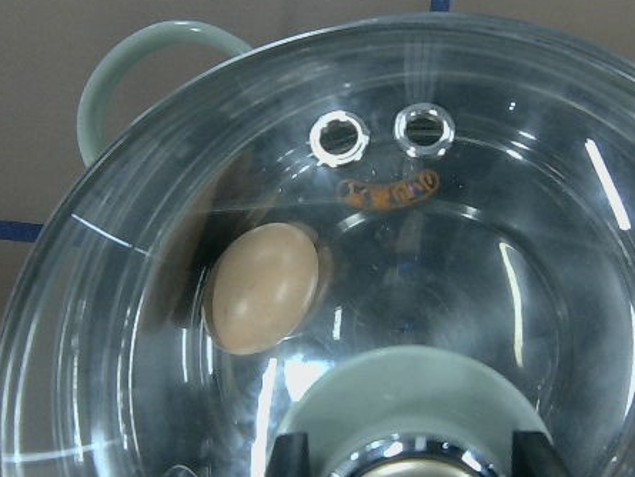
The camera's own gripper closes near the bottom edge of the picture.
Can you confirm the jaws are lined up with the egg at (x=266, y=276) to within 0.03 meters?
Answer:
nope
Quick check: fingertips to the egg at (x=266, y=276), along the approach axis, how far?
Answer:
4 inches
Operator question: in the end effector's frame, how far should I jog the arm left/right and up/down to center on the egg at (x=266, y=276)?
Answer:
left: 2 inches, then up: 1 inch
